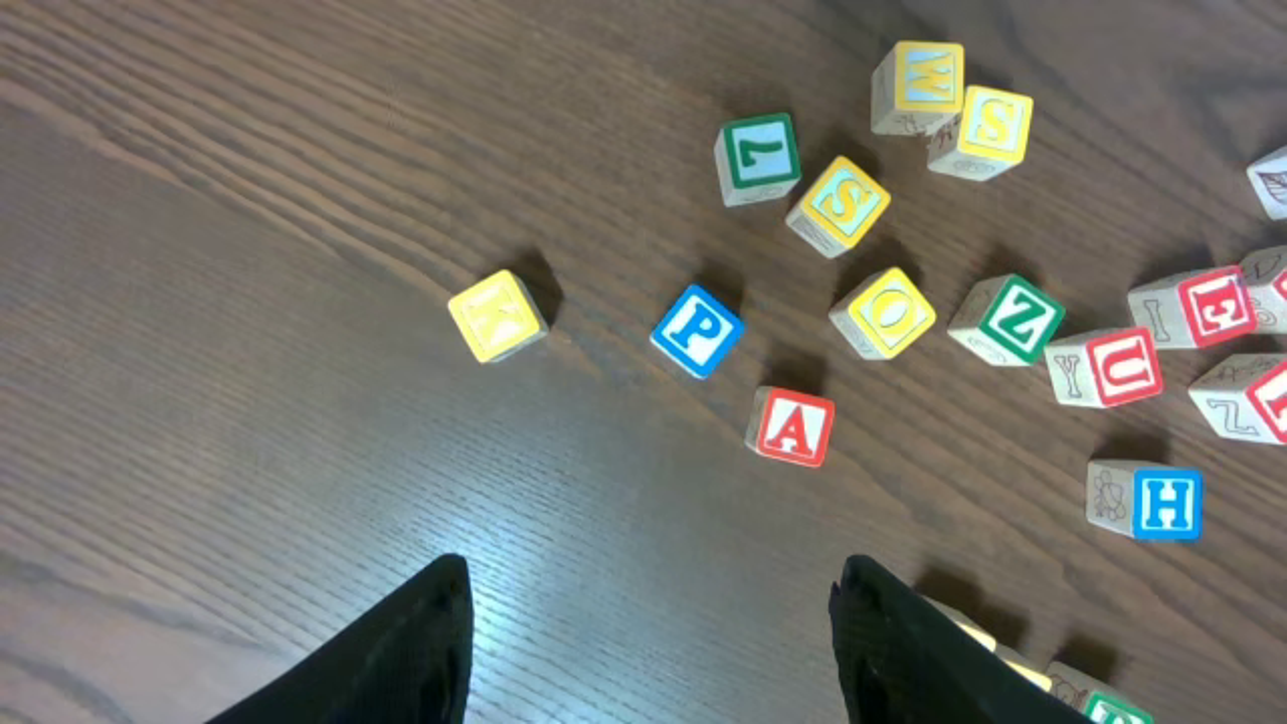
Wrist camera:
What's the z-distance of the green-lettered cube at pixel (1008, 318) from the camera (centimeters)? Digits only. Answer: 28.1
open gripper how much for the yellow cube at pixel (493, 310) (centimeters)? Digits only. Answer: 3.1
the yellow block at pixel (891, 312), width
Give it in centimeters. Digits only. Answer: 2.9
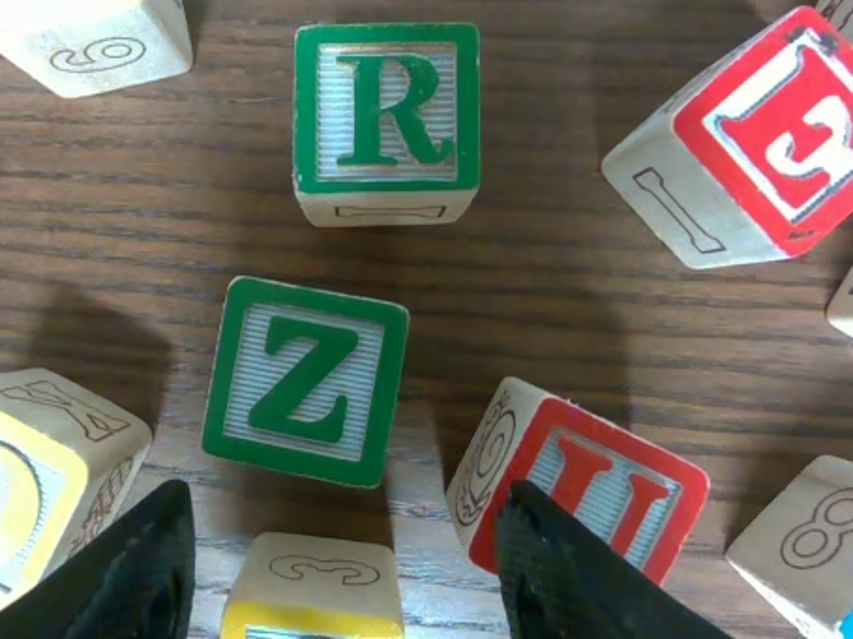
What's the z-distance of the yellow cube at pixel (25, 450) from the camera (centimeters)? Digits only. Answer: 9.8
